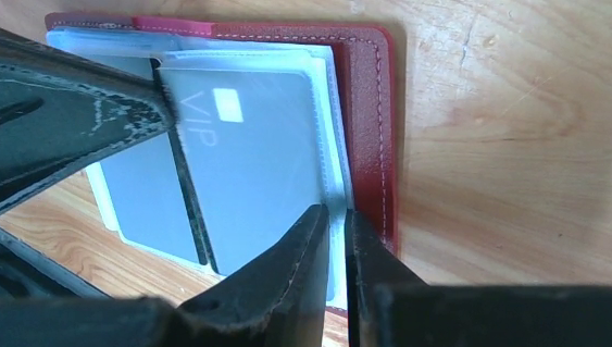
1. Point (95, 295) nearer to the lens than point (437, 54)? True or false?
false
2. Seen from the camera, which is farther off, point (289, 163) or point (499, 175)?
Of point (289, 163) and point (499, 175), the more remote from the camera is point (289, 163).
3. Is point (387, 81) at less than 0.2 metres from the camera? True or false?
true
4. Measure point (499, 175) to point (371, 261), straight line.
The distance of point (499, 175) from point (371, 261) is about 0.048 metres.
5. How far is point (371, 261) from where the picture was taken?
Point (371, 261) lies at roughly 0.096 metres from the camera.
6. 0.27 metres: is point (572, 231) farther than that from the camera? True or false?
false
